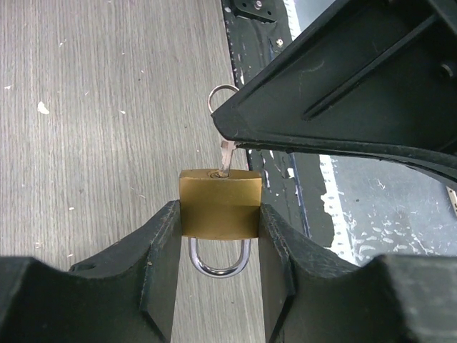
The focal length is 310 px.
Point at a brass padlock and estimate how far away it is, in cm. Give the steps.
Location: (220, 200)
Endpoints: (181, 204), (260, 204)
Apparent size = 260 − 181 = 79 px
Real size ≈ 3.5 cm
Distance from the camera = focal length × real size / apparent size = 310 × 3.5 / 79 = 13.7 cm
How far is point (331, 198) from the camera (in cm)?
38.0
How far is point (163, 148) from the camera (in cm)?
28.8
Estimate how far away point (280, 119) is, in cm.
11.7
